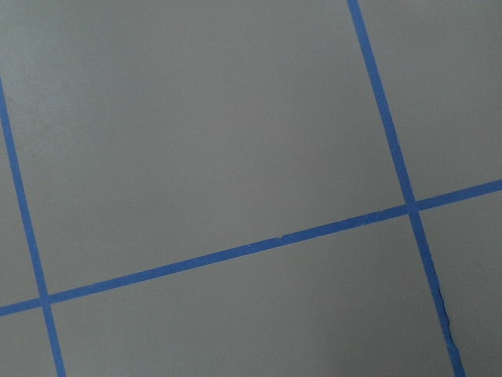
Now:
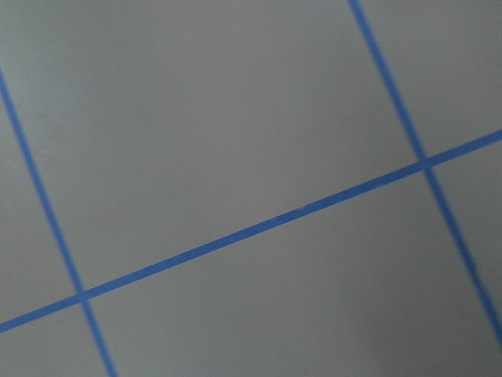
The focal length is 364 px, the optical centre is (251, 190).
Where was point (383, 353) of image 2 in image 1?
out of view
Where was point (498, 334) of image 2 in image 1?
out of view
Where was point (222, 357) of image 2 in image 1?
out of view
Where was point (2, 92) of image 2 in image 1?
out of view
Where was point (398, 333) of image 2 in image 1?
out of view
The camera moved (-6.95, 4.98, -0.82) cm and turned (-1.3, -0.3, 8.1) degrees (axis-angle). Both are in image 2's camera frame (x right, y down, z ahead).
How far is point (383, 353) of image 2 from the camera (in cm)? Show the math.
Match in image 1: out of view, so can't triangulate
Depth: about 38.6 cm
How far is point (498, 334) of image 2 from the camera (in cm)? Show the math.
Match in image 1: out of view, so can't triangulate
Depth: about 37.1 cm
